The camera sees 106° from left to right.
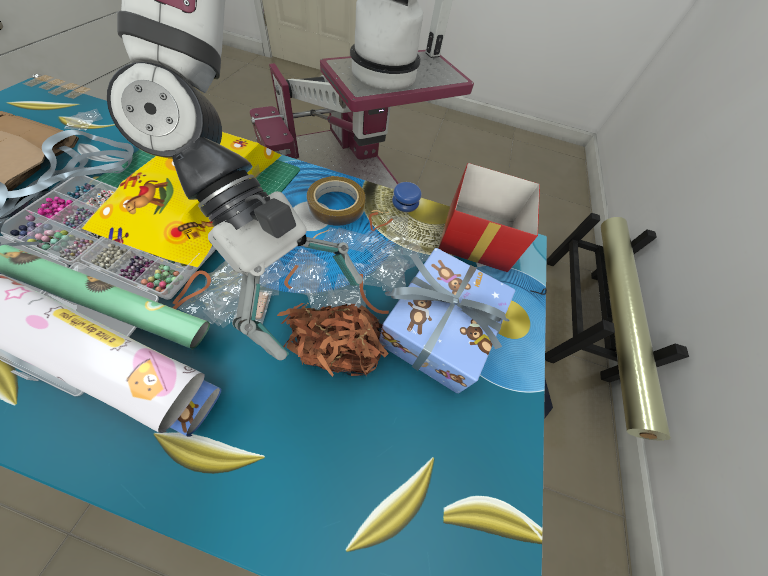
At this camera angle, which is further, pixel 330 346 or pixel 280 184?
pixel 280 184

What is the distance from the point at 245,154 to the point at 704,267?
4.782ft

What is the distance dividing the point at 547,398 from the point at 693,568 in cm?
51.8

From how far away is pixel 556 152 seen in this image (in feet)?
6.960

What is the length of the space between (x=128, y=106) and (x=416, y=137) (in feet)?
6.723

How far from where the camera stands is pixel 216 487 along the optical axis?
1.041 ft

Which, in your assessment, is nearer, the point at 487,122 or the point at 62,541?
the point at 62,541

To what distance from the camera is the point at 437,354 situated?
1.153 feet

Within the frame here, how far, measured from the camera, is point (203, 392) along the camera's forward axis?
1.087 ft

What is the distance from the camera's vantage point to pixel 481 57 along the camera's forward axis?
198.0 centimetres

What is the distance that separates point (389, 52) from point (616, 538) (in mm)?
1551

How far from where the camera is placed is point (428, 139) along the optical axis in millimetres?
2026

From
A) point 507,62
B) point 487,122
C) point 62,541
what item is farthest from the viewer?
point 487,122

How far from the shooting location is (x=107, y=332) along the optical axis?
32.4 cm

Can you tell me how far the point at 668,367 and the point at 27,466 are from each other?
1.551 m

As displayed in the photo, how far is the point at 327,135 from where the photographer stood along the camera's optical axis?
1.516 meters

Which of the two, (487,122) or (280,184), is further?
(487,122)

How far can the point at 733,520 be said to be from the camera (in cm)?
72.8

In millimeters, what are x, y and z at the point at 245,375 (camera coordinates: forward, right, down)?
(381, -181, 114)

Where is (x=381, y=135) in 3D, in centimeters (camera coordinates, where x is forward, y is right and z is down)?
(90.2, -0.8, -47.2)

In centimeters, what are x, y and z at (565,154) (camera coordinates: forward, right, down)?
(212.1, 132.1, -97.2)

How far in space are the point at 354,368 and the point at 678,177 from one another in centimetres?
167.5

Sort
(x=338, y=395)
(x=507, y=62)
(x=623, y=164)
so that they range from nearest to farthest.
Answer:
(x=338, y=395)
(x=623, y=164)
(x=507, y=62)
